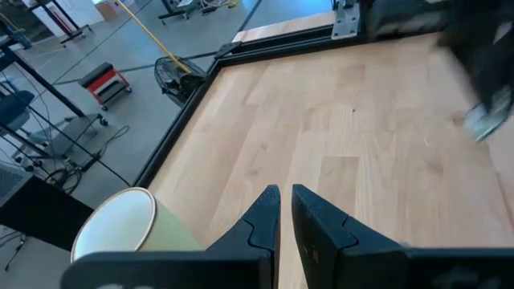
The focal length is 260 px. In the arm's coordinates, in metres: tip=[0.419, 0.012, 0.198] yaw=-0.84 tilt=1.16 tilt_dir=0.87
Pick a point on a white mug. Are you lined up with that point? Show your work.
White mug: pixel (132, 225)
Spot straight below the gripper: below the image
Offset right in the image ≈ -0.185 m
Offset up in the image ≈ 0.072 m
Image right, in the arm's axes = (cos(yaw), sin(yaw)) = (cos(-0.84), sin(-0.84)) = (0.667, -0.745)
Image up, in the arm's axes = (-sin(yaw), cos(yaw)) = (0.745, 0.667)
Move = offset right × image right + offset up × image up = -0.185 × (0.667, -0.745) + 0.072 × (0.745, 0.667) = (-0.070, 0.186) m
Target = tip + move = (0.419, 0.012) + (-0.070, 0.186) = (0.349, 0.198) m
Distance to move = √((-0.070)² + 0.186²) = 0.199 m
Lined up (within 0.02 m)? 0.199 ≥ 0.02, so no
